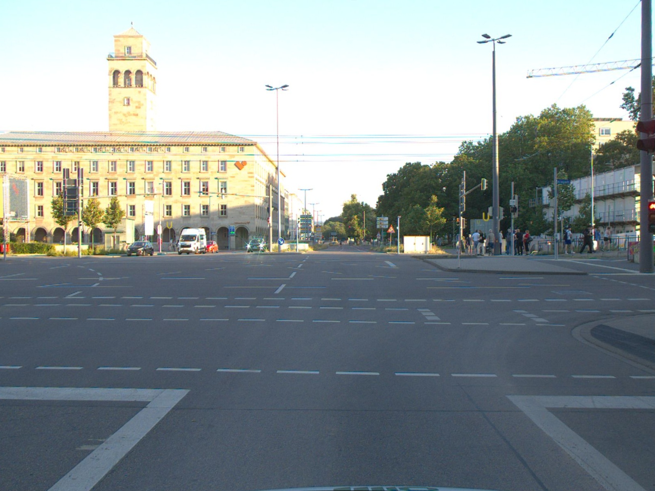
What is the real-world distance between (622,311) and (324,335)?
727cm

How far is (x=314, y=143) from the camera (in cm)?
3894

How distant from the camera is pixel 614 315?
13.5 m

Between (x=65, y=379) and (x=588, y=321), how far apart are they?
31.4ft

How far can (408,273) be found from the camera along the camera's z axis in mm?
24921

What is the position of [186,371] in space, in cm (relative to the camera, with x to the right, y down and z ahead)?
(-162, 137, 763)

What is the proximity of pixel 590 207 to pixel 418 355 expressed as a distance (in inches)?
2639

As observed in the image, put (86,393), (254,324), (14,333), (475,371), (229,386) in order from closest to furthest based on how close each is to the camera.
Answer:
(86,393), (229,386), (475,371), (14,333), (254,324)

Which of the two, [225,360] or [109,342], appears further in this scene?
[109,342]

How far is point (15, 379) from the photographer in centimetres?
721

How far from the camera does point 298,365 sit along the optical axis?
8.25m

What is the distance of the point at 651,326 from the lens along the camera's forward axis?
11789 mm

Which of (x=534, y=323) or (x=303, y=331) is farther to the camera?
(x=534, y=323)

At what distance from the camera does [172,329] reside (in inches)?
438

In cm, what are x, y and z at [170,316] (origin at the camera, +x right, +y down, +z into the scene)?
(-303, 130, 1291)

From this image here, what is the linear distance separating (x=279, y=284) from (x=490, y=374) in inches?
528

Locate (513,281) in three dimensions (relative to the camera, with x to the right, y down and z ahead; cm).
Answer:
(595, 109, 2095)

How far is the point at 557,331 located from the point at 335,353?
4.41m

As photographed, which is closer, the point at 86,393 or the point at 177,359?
the point at 86,393

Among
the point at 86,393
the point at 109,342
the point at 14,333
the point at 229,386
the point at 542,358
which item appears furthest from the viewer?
the point at 14,333

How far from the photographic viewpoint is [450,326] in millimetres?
11738

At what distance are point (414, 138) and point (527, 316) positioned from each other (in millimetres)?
24294

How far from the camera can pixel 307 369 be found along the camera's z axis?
7.90m
